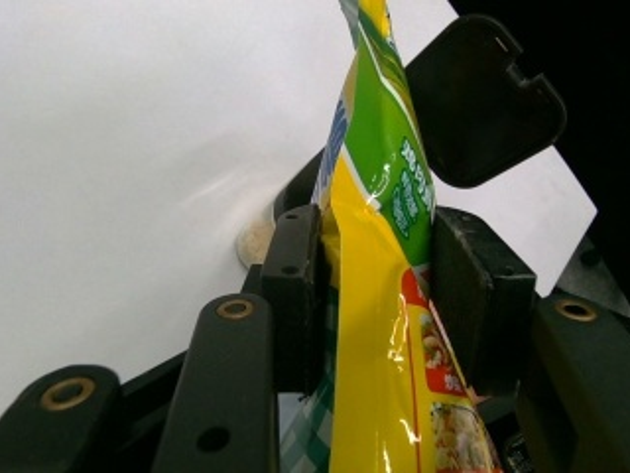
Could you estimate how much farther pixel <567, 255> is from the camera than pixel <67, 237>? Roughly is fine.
It's 194 mm deeper.
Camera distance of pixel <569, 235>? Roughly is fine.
Looks like 433 mm.
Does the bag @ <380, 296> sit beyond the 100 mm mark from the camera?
No
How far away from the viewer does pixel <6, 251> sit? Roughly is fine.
216 mm from the camera.
